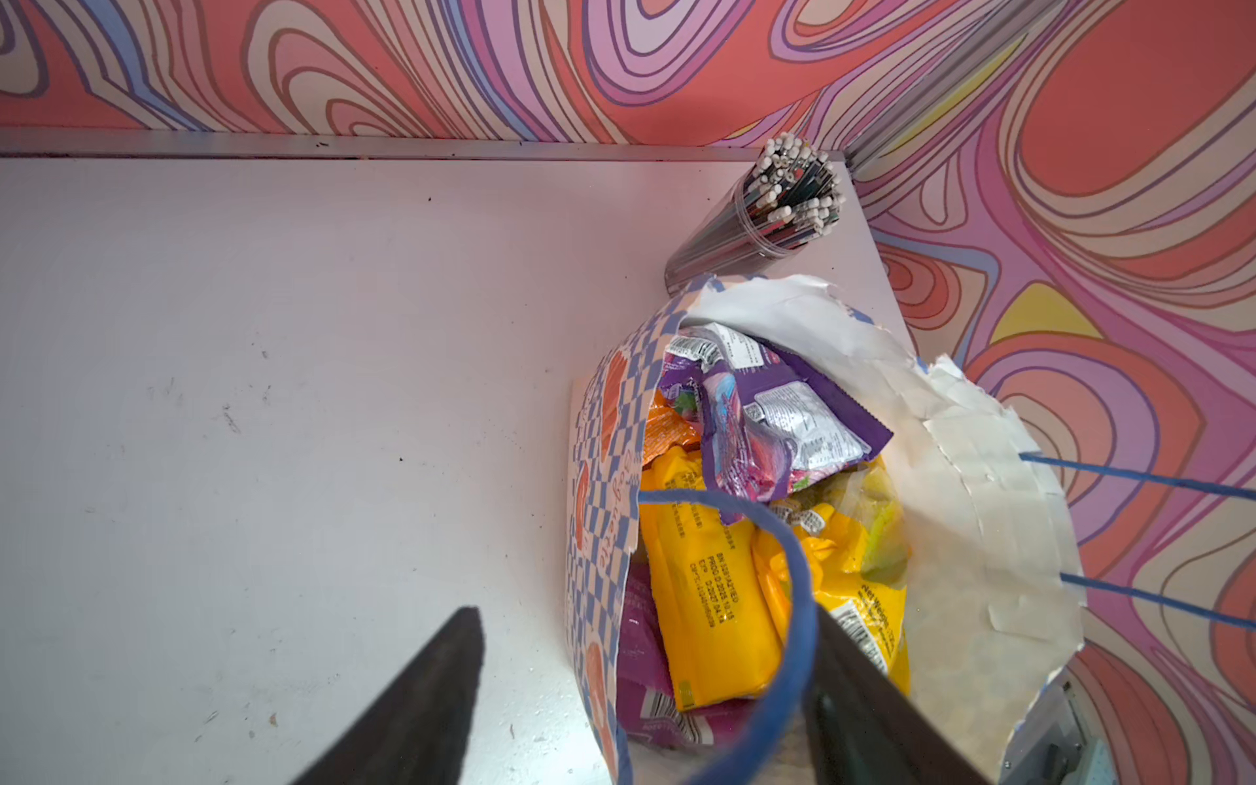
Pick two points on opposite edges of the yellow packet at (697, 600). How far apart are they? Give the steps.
Real size: about 6.0 cm
Opposite edges: (657, 609), (757, 588)
Apparent size = sqrt((757 - 657)^2 + (609 - 588)^2) = 102 px
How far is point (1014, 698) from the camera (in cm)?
23.6
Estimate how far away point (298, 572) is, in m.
0.322
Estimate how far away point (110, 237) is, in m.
0.327
